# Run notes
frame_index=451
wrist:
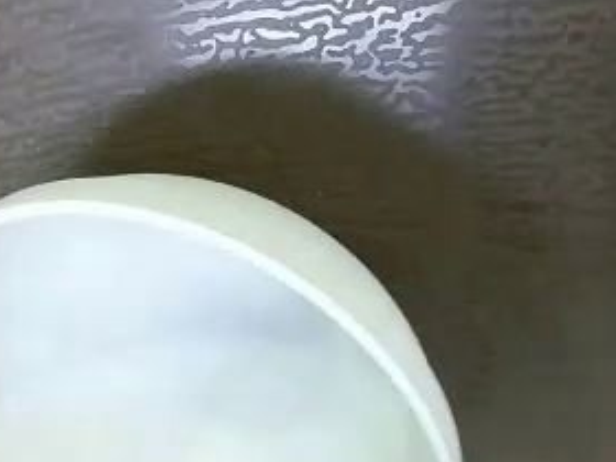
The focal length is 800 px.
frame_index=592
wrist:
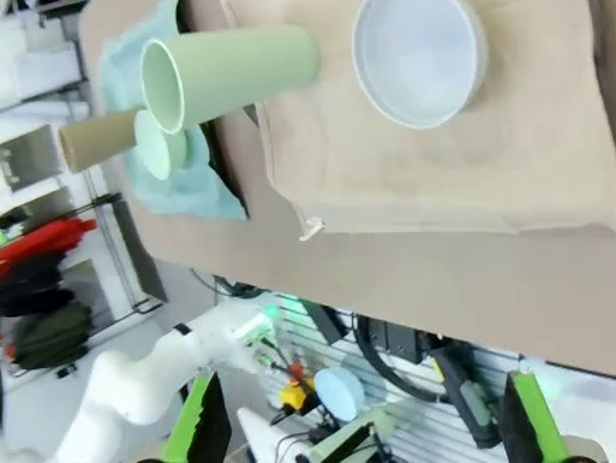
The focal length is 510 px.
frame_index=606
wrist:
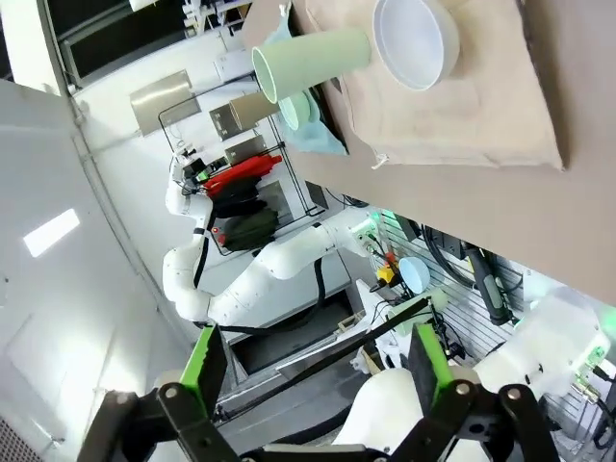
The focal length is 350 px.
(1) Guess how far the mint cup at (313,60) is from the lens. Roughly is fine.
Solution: approximately 40 centimetres
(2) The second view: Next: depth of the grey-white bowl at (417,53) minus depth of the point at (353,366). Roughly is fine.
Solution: approximately -56 centimetres
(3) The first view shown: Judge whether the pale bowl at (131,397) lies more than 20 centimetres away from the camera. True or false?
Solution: false
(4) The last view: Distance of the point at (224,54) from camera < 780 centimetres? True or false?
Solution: true
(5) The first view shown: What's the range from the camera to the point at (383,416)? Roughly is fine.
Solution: approximately 15 centimetres
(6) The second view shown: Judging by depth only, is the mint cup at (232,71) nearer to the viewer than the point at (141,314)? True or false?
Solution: true
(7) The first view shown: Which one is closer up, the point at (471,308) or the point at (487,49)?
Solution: the point at (487,49)
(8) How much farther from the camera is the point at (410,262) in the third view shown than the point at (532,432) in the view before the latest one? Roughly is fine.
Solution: 85 centimetres
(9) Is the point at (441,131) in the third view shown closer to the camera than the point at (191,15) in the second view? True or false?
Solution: true
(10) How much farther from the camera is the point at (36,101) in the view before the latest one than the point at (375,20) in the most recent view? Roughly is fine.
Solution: 323 centimetres
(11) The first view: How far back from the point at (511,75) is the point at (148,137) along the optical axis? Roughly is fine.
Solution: approximately 2 centimetres
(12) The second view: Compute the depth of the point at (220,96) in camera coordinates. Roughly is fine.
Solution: approximately 44 centimetres
